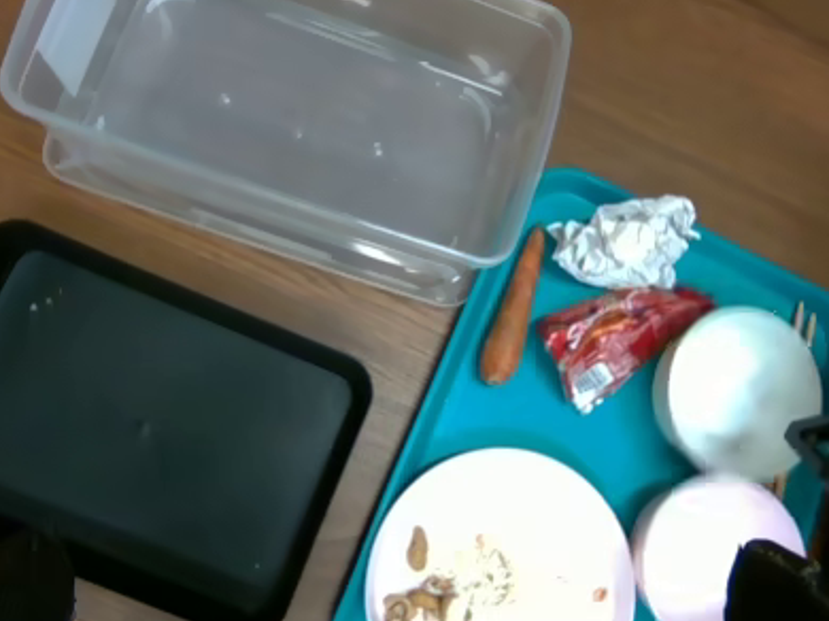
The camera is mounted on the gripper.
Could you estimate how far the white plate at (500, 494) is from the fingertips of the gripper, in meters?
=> ~0.403 m
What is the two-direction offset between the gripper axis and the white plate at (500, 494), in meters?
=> right 0.069 m, down 0.247 m
